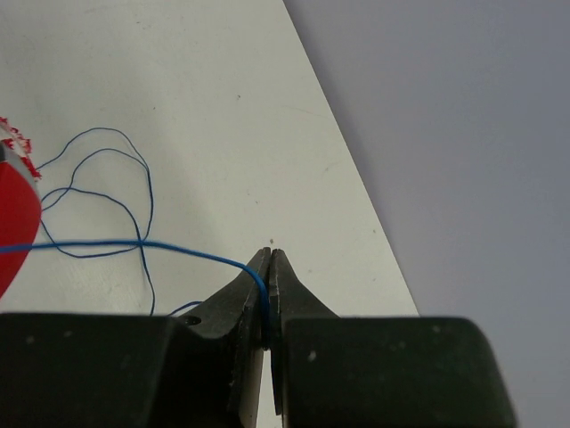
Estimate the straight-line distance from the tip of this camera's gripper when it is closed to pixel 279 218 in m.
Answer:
0.336

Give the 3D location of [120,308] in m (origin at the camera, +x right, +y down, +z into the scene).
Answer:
(-0.167, 0.091, 0.352)

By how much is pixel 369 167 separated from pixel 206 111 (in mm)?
283

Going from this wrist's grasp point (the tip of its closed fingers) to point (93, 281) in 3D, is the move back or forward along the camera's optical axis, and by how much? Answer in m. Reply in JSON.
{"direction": "forward", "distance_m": 0.195}

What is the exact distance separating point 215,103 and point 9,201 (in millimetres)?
380

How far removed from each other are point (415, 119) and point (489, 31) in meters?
0.134

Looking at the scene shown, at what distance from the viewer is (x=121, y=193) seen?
376 millimetres

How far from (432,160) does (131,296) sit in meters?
0.432

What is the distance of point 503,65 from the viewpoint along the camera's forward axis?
1.312 feet

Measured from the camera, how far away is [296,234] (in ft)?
1.625

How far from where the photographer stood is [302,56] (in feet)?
1.899

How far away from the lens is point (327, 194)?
21.45 inches

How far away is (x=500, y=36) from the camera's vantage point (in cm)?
39.2

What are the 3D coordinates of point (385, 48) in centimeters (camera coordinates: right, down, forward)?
(14.3, -24.4, 49.5)

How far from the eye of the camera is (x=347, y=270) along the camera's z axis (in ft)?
1.759

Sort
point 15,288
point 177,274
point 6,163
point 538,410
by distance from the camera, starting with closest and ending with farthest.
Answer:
point 6,163
point 15,288
point 177,274
point 538,410

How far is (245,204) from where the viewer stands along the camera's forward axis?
1.509ft

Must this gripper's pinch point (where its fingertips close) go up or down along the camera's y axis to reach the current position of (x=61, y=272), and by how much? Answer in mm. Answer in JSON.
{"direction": "down", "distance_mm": 34}

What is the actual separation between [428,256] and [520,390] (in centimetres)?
24.0

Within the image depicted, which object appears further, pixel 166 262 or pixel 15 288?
pixel 166 262

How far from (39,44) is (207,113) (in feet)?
0.616

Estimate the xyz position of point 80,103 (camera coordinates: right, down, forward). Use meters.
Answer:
(-0.220, -0.124, 0.371)

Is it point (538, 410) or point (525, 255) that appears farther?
point (538, 410)

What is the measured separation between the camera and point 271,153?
0.501 metres

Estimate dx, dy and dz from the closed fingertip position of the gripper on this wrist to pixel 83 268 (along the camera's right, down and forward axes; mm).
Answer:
(-193, 32, 192)

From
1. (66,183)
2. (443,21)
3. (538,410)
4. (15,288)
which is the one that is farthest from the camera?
(538,410)

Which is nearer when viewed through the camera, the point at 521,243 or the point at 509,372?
the point at 521,243
